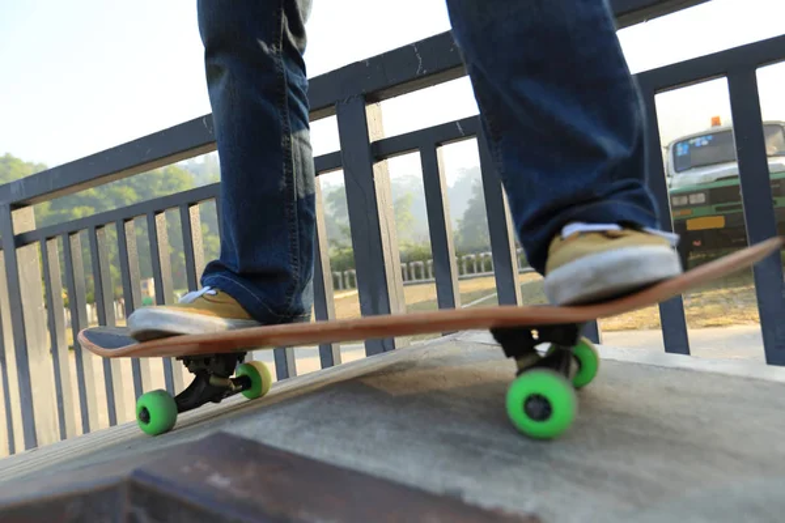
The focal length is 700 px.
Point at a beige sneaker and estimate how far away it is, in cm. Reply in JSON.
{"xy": [607, 262], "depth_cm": 63.8}
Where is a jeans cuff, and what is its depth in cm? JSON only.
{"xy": [251, 300], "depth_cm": 94.0}
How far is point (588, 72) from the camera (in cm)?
73.1
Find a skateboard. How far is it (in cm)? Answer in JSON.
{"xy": [508, 326], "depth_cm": 69.3}
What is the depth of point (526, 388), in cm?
65.1
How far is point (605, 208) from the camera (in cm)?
69.8
